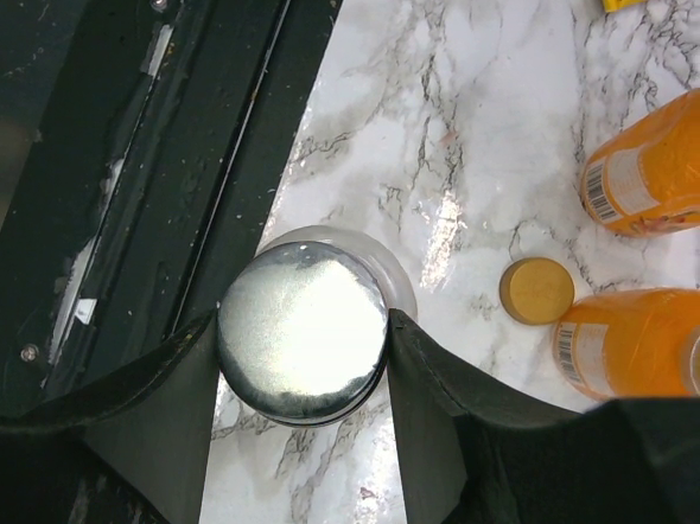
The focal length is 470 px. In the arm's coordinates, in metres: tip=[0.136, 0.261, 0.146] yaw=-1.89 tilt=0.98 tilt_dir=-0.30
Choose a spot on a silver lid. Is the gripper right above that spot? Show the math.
Silver lid: pixel (298, 358)
Spot straight below the gripper: (304, 322)
Gap right in the image ≈ 0.000 m
Gap up in the image ≈ -0.009 m
Image right, in the arm's axes = (cos(yaw), sin(yaw)) = (cos(-1.89), sin(-1.89)) = (-0.314, -0.949)
Image up, in the arm's axes = (-sin(yaw), cos(yaw)) = (0.949, -0.314)
Move = gap right * image right + gap up * image up = 0.000 * (-0.314, -0.949) + (-0.009) * (0.949, -0.314) = (-0.009, 0.003) m
Target = tip + move = (0.136, 0.261) + (-0.009, 0.003) = (0.127, 0.264) m
Distance to move = sqrt((-0.009)^2 + 0.003^2) = 0.009 m
Lined up (within 0.02 m)? 0.009 < 0.02, so yes
